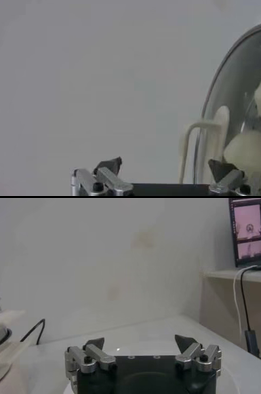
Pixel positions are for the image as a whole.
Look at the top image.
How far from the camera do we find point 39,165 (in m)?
0.595

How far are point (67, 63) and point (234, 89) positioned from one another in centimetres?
42.3

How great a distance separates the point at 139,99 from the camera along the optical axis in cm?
58.3

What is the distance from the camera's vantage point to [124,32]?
1.912 ft

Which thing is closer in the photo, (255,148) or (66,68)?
(255,148)

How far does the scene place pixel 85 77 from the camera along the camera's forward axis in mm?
588

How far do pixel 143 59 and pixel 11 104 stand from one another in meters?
0.352

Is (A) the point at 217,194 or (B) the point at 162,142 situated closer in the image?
(A) the point at 217,194

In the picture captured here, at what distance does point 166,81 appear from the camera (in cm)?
58.1

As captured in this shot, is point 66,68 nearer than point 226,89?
No

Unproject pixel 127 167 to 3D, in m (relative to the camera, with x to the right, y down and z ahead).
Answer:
(-0.006, 0.184, 0.586)

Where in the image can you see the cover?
(231, 91)

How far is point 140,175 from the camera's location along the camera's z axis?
23.01 inches

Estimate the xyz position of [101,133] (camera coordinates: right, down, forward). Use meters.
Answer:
(-0.074, 0.092, 0.588)

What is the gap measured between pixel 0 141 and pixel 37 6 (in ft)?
1.151

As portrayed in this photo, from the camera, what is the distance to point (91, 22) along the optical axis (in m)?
0.585

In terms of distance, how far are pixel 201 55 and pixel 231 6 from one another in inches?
5.96

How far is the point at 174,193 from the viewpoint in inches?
6.02
